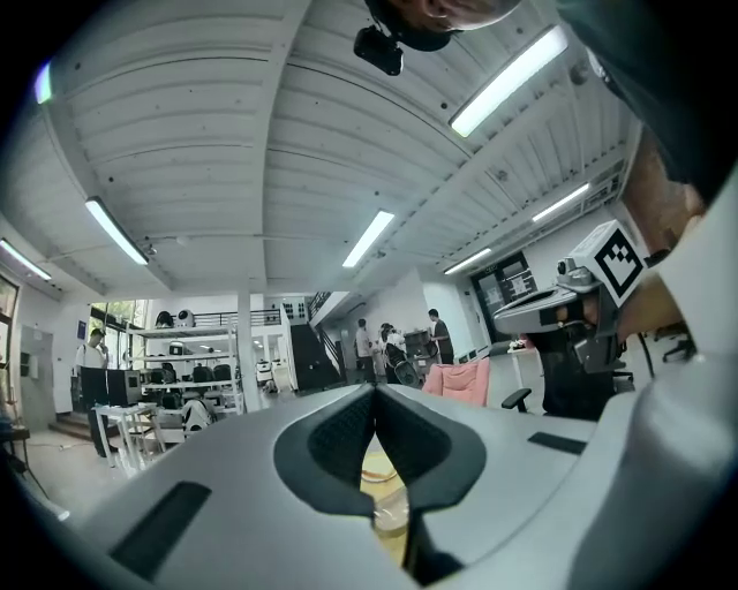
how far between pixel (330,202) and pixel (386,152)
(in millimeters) 885 millimeters
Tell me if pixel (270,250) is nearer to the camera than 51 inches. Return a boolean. False
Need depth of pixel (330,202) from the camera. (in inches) 78 inches
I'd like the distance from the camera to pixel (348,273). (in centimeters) 409 centimeters
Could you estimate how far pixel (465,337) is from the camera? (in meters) 4.27 meters
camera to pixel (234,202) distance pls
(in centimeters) 154 centimeters
